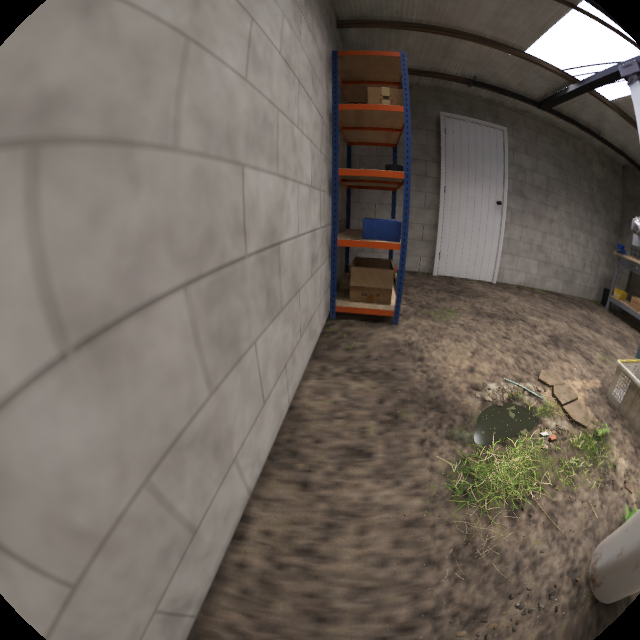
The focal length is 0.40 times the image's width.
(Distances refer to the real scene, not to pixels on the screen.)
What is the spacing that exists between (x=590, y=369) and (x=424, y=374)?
1.318 meters

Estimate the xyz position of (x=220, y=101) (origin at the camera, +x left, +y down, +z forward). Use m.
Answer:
(0.170, -0.374, 0.297)

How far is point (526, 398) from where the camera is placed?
875 millimetres

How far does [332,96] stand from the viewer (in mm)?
1070

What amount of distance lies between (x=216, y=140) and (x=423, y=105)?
3.194 m

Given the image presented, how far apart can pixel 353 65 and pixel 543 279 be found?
3.490 metres

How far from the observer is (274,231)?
2.100ft

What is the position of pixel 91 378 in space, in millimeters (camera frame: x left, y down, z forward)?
(230, 59, 177)

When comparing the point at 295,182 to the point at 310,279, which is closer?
the point at 295,182

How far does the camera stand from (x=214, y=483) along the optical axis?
407 millimetres

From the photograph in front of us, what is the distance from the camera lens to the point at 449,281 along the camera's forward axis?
2636mm

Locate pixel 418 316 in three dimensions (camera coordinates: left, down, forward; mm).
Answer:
(-706, -25, 1727)

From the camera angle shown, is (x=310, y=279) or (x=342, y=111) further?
(x=342, y=111)

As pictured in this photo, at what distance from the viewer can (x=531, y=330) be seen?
150.5 centimetres

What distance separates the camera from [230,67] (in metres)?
0.280

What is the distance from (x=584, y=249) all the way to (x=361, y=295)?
381.3 centimetres

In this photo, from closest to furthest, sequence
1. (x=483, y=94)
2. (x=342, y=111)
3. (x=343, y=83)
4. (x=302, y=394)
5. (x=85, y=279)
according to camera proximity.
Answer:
(x=85, y=279), (x=302, y=394), (x=342, y=111), (x=343, y=83), (x=483, y=94)

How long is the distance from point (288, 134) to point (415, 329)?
4.312 feet

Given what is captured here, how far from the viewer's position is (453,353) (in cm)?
126.8

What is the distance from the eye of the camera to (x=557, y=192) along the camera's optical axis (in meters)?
2.035

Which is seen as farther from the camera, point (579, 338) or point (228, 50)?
point (579, 338)

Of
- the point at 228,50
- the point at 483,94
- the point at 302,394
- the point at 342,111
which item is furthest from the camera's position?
the point at 483,94

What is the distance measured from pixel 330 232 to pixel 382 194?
5.363ft
